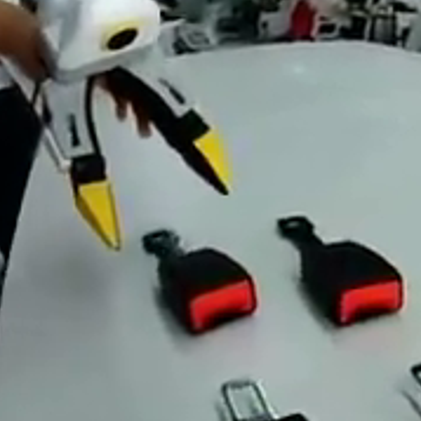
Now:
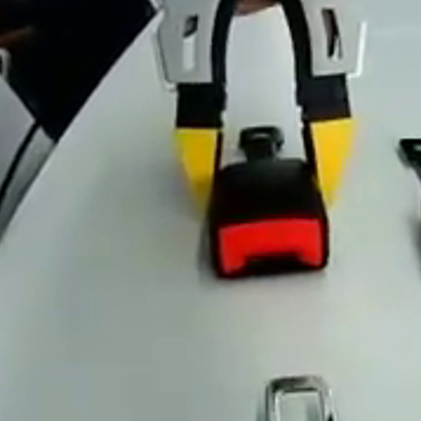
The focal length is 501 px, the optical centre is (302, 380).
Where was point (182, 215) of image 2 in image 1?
[133, 297]
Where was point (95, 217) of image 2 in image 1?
[66, 307]
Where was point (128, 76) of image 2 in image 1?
[45, 187]
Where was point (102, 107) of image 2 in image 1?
[34, 217]
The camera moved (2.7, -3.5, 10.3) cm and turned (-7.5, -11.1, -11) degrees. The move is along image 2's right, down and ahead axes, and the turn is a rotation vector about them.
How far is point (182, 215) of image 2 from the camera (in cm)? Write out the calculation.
Same point in image 1: (133, 297)
Lens distortion: too large to triangulate
Depth by eye ≈ 25.2 cm
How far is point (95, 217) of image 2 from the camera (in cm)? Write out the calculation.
Same point in image 1: (66, 307)
Lens distortion: too large to triangulate
Depth by eye ≈ 25.8 cm
